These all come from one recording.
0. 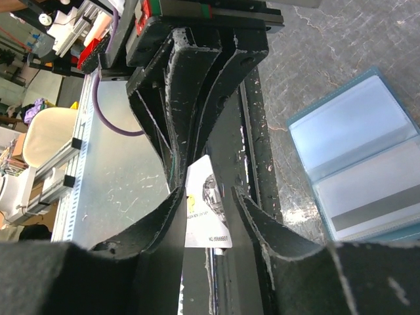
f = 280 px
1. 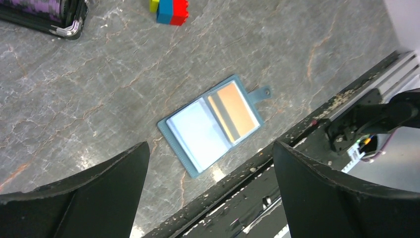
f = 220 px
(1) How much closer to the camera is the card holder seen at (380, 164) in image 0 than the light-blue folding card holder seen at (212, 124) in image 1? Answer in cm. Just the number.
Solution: 10.4
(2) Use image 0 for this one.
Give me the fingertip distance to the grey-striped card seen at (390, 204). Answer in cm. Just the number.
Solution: 16.4
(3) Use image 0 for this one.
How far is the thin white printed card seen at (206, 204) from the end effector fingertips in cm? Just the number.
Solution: 2.6
